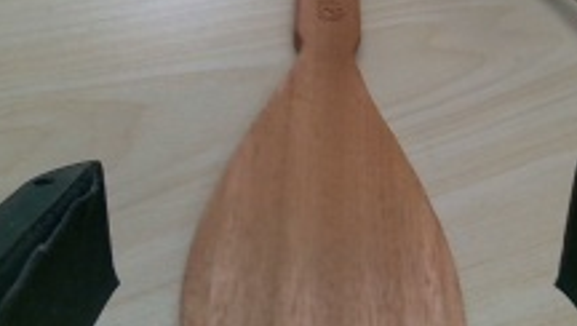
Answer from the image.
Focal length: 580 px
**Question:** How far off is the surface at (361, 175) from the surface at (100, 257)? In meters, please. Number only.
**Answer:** 0.099

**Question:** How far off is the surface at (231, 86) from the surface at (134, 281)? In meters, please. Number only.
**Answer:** 0.075

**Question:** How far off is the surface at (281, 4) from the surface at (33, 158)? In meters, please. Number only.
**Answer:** 0.110

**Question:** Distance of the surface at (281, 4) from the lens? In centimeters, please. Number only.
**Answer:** 22.4

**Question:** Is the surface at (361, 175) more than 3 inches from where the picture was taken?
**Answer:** yes

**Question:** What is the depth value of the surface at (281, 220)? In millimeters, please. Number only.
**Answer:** 163

